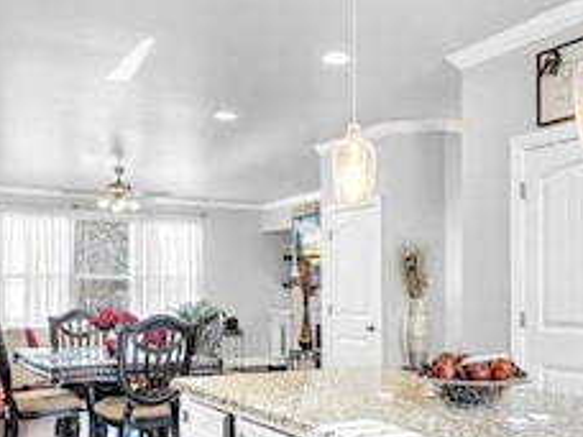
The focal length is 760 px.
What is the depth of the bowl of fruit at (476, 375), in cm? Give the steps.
Edges: (426, 371), (526, 376)
True size ≈ 28.6 cm
Size in the image = √((526 - 426)² + (376 - 371)²) = 100 px
Depth = focal length × true size / size in the image = 760 × 28.6 / 100 = 217.4 cm
